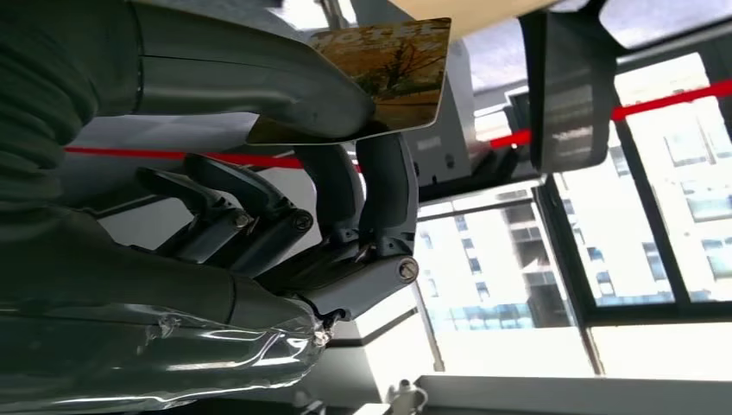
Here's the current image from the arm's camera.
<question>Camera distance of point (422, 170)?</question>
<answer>Roughly 71.3 inches.</answer>
